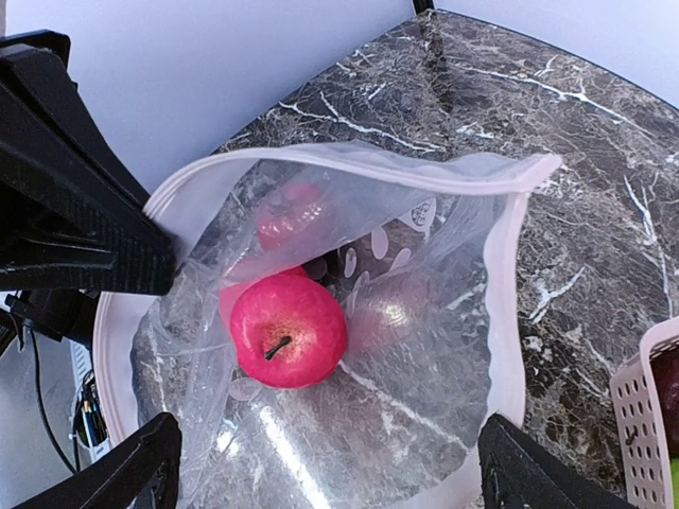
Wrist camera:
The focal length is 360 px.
Tell me the sideways distance I'd have to cover to line up with the basket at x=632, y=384. Answer: 192 mm right, more or less.
Looking at this photo, what's the depth of the basket? Answer: Roughly 165 mm from the viewpoint.
